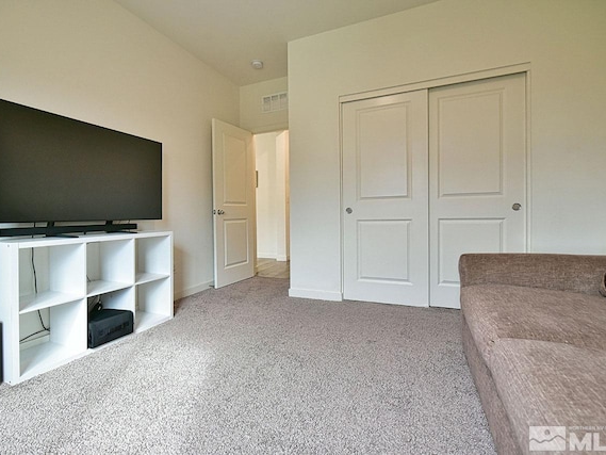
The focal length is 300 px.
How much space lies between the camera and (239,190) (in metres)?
3.67

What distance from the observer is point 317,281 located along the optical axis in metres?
2.91

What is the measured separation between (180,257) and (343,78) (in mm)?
2317

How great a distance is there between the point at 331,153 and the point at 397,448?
7.60 feet

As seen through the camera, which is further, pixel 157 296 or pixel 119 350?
pixel 157 296

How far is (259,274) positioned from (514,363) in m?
3.59

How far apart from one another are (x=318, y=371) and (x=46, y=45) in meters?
2.60

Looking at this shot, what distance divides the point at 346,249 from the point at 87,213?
2.06 m

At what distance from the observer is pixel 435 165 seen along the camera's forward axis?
257 centimetres

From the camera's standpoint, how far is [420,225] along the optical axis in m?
2.60

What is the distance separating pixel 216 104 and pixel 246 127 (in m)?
0.52

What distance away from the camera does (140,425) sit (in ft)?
3.60

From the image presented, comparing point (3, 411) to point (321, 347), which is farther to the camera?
point (321, 347)

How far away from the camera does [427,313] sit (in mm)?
2409

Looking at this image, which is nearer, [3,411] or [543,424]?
[543,424]

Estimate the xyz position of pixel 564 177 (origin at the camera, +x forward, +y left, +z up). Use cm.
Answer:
(222, -187, 36)

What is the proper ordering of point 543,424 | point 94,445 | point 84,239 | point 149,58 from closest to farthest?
point 543,424 < point 94,445 < point 84,239 < point 149,58

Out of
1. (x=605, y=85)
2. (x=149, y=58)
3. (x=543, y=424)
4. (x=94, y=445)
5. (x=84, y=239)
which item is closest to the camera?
(x=543, y=424)

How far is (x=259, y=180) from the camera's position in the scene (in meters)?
6.01

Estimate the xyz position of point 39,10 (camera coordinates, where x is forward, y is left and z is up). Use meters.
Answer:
(1.85, 1.68, 1.38)

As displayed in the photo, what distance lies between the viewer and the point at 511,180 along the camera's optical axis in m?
2.36

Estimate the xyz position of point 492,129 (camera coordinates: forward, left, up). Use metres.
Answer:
(2.41, -1.48, 0.77)

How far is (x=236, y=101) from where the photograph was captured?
3867 millimetres
